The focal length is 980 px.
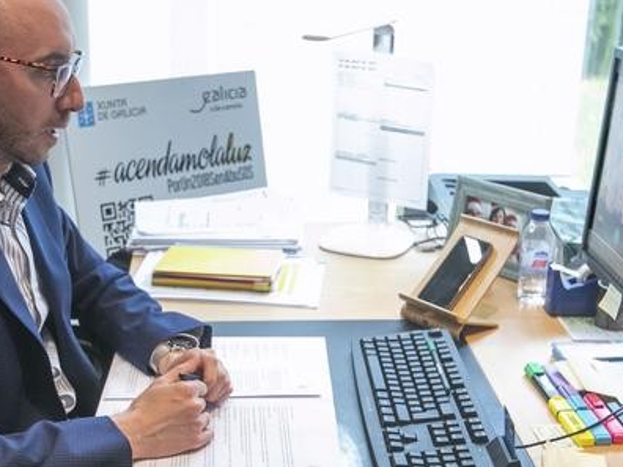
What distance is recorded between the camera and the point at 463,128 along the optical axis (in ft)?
9.19

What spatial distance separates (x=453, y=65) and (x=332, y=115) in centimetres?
74

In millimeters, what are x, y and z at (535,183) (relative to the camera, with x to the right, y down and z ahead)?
(486, -108, 2155)

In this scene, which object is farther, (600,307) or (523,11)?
(523,11)

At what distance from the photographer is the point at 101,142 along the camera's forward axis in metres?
2.13

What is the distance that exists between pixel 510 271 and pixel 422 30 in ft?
3.20

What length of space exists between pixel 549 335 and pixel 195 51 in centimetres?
142

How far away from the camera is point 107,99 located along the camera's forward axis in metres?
2.14

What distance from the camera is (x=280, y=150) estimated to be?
2810mm

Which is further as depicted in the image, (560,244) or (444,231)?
(444,231)

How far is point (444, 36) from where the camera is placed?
8.85 ft

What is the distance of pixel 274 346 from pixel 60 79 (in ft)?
1.76

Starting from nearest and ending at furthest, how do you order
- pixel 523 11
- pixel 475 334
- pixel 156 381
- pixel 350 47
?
1. pixel 156 381
2. pixel 475 334
3. pixel 350 47
4. pixel 523 11

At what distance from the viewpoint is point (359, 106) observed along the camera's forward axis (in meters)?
2.07

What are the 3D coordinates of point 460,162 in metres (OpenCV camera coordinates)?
(0.43, -0.20, 2.84)

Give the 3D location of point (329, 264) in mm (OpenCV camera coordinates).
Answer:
(37, 65, 2010)

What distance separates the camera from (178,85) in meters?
2.20

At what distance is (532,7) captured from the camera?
8.83ft

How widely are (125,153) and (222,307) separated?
1.77ft

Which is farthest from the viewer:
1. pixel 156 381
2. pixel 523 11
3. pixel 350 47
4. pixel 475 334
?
pixel 523 11

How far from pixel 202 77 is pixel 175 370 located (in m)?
1.01

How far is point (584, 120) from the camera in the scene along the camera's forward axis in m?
2.87

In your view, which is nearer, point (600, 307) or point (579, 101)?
point (600, 307)
